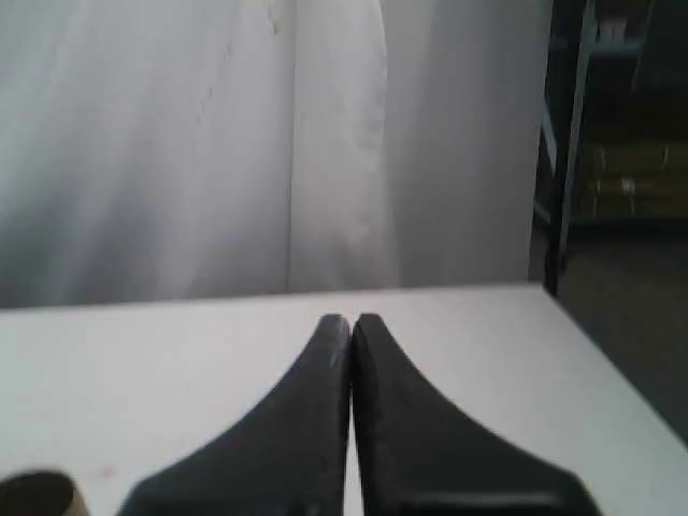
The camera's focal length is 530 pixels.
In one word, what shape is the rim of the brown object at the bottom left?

Round

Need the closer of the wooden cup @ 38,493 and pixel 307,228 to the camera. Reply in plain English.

Comparing the wooden cup @ 38,493 with pixel 307,228, the nearer to the camera is the wooden cup @ 38,493.

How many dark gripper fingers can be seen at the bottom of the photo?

Two fingers

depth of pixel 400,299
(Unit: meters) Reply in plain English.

The scene depth at pixel 400,299 is 0.711 m.

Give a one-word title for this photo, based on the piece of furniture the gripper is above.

Table

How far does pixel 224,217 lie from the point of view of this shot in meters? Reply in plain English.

The estimated depth of pixel 224,217 from the camera is 0.899 m.

